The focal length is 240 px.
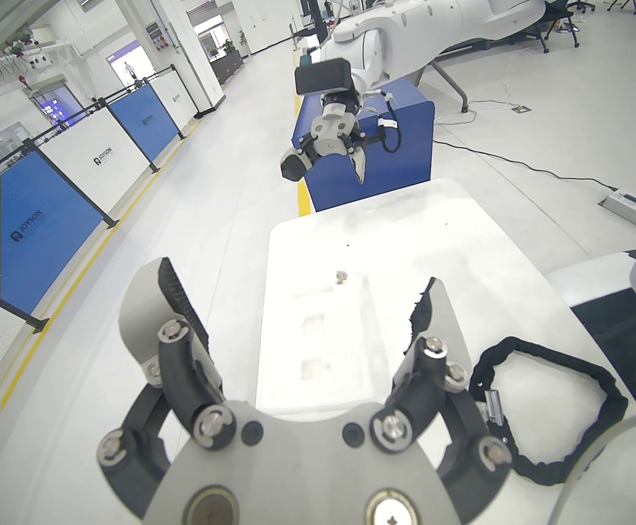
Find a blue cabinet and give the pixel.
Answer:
(404, 164)

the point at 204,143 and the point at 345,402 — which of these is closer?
the point at 345,402

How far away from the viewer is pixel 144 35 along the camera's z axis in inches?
171.23

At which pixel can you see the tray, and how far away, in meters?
(278,368), 0.455 meters

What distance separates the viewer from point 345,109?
0.372 meters

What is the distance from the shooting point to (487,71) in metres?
2.578

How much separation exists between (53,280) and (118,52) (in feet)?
18.411

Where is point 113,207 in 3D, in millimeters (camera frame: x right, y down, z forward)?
(-2661, -826, 3195)

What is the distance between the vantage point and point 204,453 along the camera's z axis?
5.9cm

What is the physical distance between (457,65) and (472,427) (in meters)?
4.385

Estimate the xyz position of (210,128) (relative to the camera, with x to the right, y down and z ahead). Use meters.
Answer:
(-1.806, -2.677, 4.506)

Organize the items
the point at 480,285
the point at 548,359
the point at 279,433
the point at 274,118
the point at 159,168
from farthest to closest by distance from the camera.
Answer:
the point at 159,168 > the point at 274,118 > the point at 480,285 > the point at 548,359 > the point at 279,433

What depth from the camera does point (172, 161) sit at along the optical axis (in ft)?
12.887

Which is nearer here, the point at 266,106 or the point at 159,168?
the point at 159,168

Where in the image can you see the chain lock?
[547, 357]

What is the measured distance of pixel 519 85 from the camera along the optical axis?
7.108 ft

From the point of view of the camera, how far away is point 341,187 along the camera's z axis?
813 millimetres

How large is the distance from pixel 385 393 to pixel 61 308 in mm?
3000

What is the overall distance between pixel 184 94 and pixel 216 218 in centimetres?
478.6

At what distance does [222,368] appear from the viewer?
1244 mm
